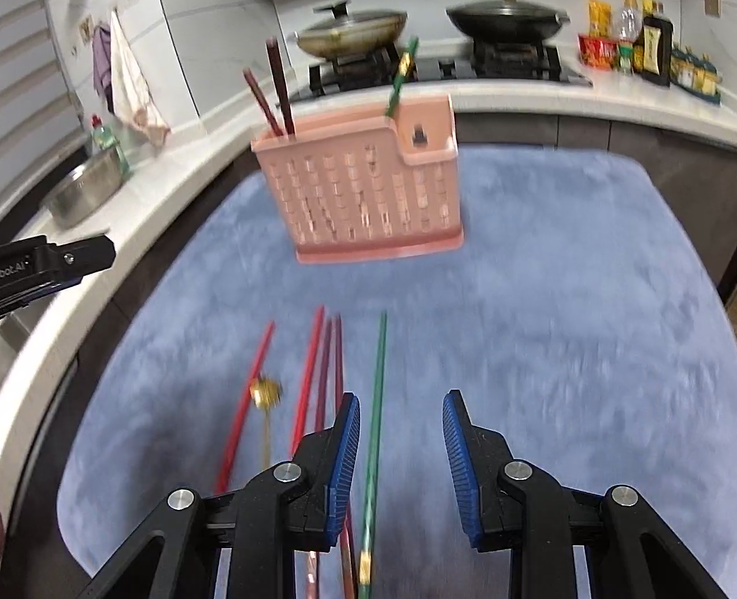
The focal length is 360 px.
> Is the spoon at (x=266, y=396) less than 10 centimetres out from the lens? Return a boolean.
False
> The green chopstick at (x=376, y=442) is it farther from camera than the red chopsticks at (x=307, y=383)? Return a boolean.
False
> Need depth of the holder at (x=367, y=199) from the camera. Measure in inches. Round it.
13 inches.
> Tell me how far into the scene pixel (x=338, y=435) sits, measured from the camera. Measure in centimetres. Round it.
10 centimetres.
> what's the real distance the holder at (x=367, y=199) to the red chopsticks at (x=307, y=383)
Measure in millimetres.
173 millimetres.
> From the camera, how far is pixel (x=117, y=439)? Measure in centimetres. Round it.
29 centimetres.
